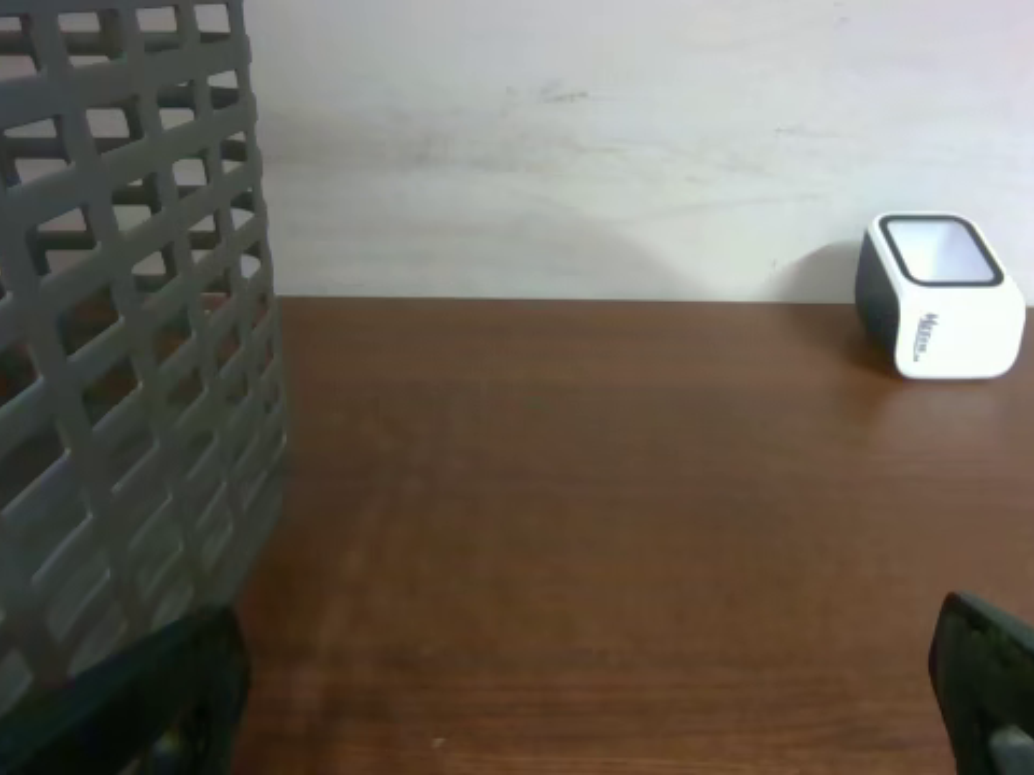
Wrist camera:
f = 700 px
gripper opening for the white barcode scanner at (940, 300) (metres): 0.12
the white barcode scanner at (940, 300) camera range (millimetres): 475
